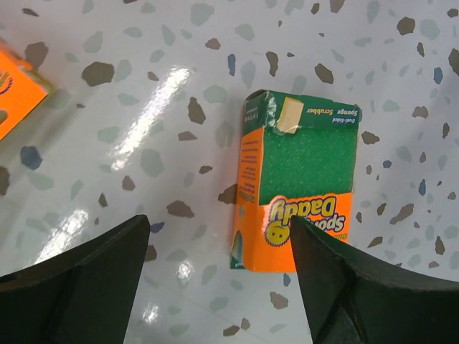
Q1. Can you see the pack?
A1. yes

